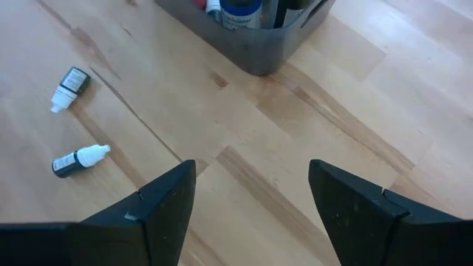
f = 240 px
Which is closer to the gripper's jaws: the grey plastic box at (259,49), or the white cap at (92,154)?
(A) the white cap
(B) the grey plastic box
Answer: B
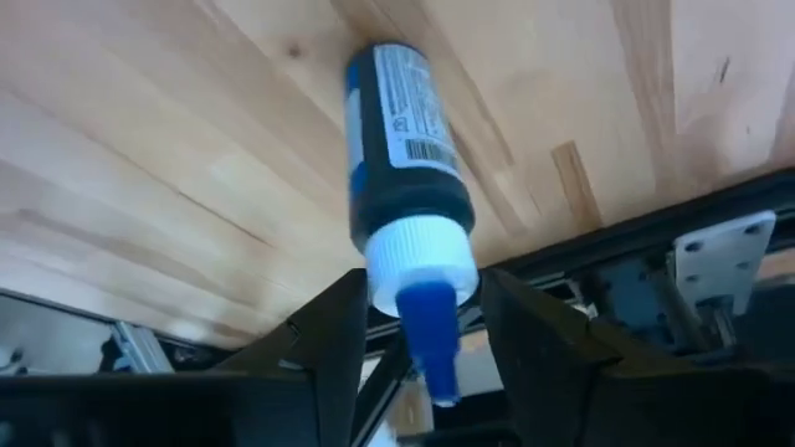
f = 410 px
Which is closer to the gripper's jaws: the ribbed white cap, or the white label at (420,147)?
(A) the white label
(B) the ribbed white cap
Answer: B
